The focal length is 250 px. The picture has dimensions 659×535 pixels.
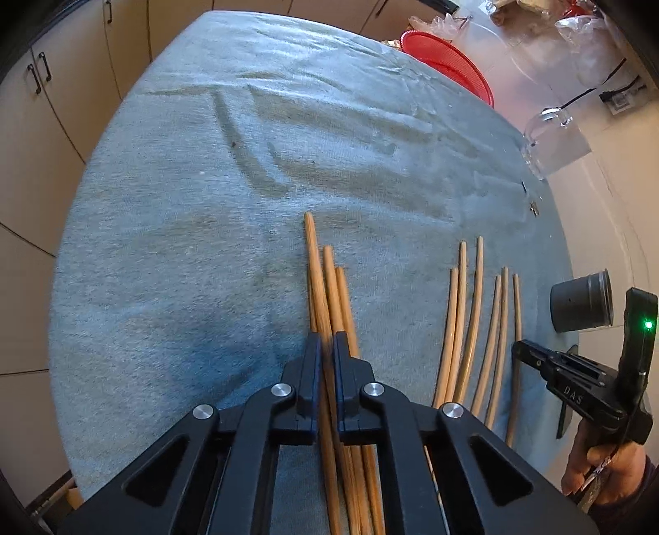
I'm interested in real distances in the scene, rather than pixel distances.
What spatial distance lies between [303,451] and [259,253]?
0.117 metres

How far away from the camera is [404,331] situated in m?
0.157

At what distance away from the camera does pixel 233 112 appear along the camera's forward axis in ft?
0.492

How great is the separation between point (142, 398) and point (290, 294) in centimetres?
10.4

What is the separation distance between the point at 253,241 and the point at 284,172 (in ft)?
0.173

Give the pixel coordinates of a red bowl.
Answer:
(449, 62)

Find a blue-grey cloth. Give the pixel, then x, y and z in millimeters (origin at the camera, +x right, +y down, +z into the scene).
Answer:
(185, 247), at (-77, -15, 122)

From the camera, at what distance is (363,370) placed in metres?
0.092

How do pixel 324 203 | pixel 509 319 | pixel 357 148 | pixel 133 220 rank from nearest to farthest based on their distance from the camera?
pixel 133 220
pixel 324 203
pixel 357 148
pixel 509 319

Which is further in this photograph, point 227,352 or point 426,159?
point 426,159

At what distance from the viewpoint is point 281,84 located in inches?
6.77

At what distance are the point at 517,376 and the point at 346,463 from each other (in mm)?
204

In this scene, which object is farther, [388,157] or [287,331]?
[388,157]

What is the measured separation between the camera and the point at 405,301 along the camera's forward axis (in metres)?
0.163

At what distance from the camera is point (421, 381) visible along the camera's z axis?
15.4 centimetres

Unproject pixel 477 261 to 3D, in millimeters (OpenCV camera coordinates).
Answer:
(135, -12, 198)

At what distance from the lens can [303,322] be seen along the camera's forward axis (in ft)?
0.448

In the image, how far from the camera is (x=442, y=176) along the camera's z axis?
210 mm

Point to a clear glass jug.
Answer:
[552, 144]

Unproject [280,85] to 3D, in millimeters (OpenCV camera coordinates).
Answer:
(-40, -164, 171)
